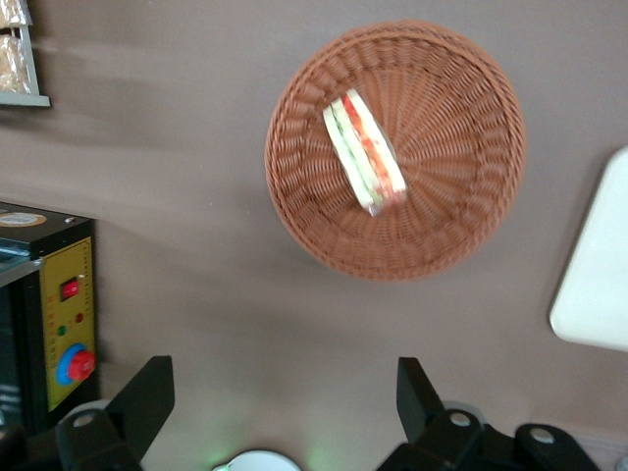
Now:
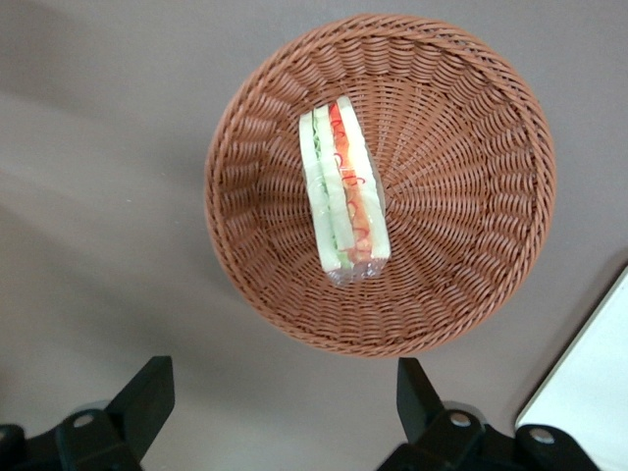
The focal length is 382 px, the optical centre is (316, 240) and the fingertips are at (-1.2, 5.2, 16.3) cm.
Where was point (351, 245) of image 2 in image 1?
[377, 186]
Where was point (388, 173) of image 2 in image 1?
[395, 136]
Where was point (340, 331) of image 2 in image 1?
[387, 264]
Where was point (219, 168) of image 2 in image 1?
[274, 160]
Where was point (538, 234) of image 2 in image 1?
[518, 154]
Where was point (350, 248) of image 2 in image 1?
[377, 188]
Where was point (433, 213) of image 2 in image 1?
[437, 160]
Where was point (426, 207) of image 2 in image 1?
[430, 156]
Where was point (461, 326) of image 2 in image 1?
[478, 240]
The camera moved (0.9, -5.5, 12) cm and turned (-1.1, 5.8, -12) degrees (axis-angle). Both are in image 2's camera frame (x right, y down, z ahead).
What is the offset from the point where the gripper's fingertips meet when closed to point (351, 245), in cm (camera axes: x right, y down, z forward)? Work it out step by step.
In image 1: (377, 186)
Lens distortion: small
Corrected for the turn = (377, 186) rotated by (1.1, -5.8, 12) degrees = (349, 189)
Parallax in y = 189 - 245 = -56 px
Pixels from centre = 189 - 240 = -51 px
Depth = (focal length * move down - pixels from centre * move ahead) / parallax = (382 * (-5.5) - (-51) * 12) / (-56) = (-2101 - (-612)) / (-56) = -1489 / (-56) = 26.6 cm
Right of the camera = (x - centre x) * depth / focal length = (351 - 316) * 26.6 / 382 = 2.4 cm
Down from the camera = (y - centre y) * depth / focal length = (245 - 240) * 26.6 / 382 = 0.3 cm
From the fingertips = (right, down, depth) - fingertips = (2.4, 0.3, 26.6) - (-1.2, 5.2, 16.3) = (3.6, -4.9, 10.3) cm
Between the fingers? no
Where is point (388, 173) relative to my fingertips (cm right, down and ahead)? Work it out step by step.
In image 1: (395, 136)
Lens distortion: small
Corrected for the turn = (395, 136) rotated by (1.1, -5.8, 12) degrees = (376, 145)
Parallax in y = 145 - 173 = -28 px
Pixels from centre = 145 - 240 = -95 px
Depth = (focal length * move down - pixels from centre * move ahead) / parallax = (382 * (-5.5) - (-95) * 12) / (-28) = (-2101 - (-1140)) / (-28) = -961 / (-28) = 34.3 cm
Right of the camera = (x - centre x) * depth / focal length = (388 - 316) * 34.3 / 382 = 6.5 cm
Down from the camera = (y - centre y) * depth / focal length = (173 - 240) * 34.3 / 382 = -6.0 cm
From the fingertips = (right, down, depth) - fingertips = (6.5, -6.0, 34.3) - (-1.2, 5.2, 16.3) = (7.7, -11.2, 18.0) cm
Between the fingers? no
